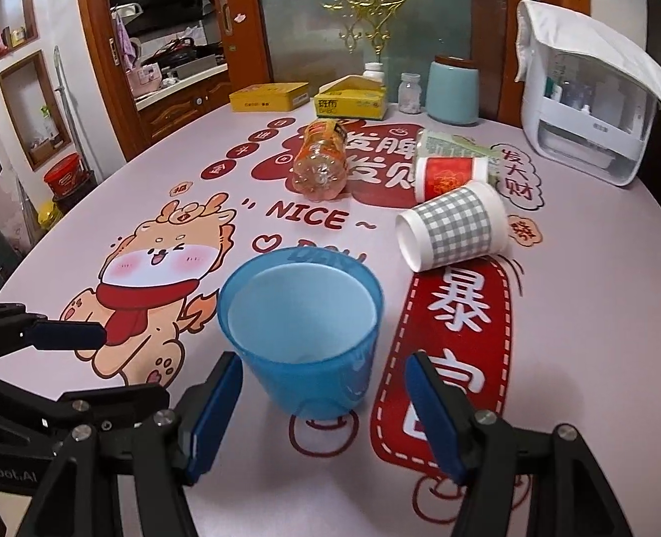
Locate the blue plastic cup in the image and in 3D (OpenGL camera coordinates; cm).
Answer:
(303,337), at (-1.1, -2.8, -12.1)

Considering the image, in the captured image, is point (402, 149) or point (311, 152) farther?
point (402, 149)

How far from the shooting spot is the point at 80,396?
0.259 ft

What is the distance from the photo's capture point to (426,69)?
1.887ft

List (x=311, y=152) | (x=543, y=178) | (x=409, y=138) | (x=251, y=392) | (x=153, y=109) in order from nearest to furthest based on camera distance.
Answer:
(x=251, y=392)
(x=311, y=152)
(x=543, y=178)
(x=409, y=138)
(x=153, y=109)

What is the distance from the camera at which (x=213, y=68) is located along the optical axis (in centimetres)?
144.3

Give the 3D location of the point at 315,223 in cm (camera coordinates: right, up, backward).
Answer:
(-1.6, 4.8, -32.2)

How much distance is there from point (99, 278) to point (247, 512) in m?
0.307

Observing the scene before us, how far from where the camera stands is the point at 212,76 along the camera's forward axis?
4.711ft

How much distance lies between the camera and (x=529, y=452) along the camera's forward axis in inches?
2.41

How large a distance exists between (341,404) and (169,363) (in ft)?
0.492

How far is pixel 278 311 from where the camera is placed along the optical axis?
5.15 inches

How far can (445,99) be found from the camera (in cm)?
49.0

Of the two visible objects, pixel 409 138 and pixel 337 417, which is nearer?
pixel 337 417

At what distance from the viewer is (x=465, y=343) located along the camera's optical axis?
0.695 ft

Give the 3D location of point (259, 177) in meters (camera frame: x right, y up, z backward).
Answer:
(-0.098, 0.127, -0.404)

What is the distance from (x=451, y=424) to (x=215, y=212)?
13.78 inches

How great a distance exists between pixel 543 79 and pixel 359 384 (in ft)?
1.768
